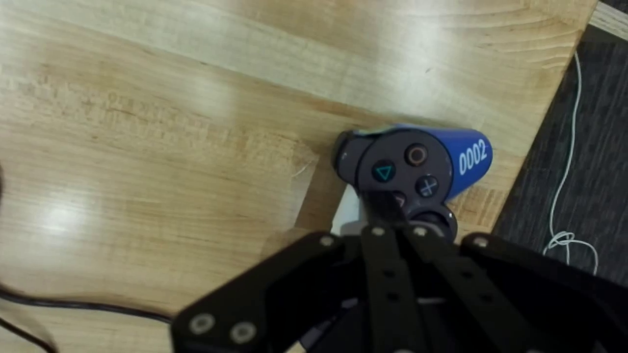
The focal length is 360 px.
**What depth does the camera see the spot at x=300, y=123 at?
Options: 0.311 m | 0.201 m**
0.201 m

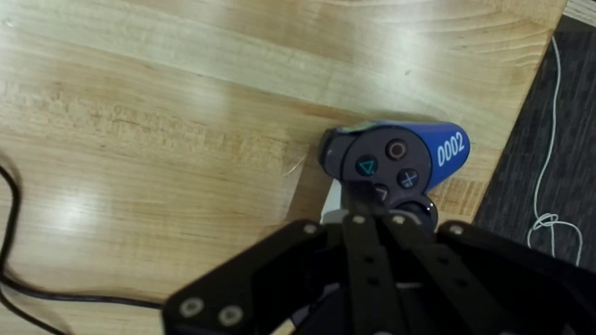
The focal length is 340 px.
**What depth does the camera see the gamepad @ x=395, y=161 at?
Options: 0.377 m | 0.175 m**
0.175 m

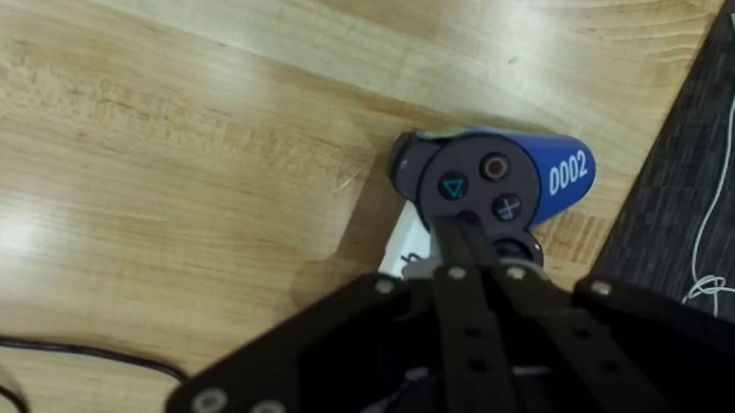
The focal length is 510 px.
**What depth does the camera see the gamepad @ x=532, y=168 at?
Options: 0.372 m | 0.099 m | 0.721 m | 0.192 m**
0.192 m

